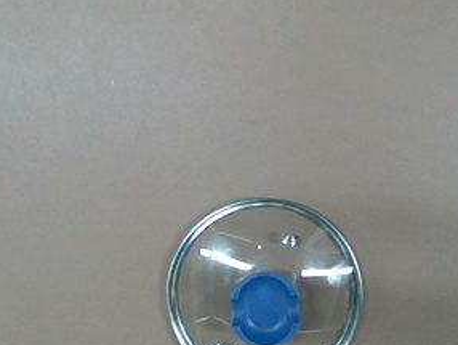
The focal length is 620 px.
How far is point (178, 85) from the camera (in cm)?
54.5
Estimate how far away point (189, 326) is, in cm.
55.8
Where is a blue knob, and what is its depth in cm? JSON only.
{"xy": [265, 300], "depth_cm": 50.1}
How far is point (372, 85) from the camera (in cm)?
54.6
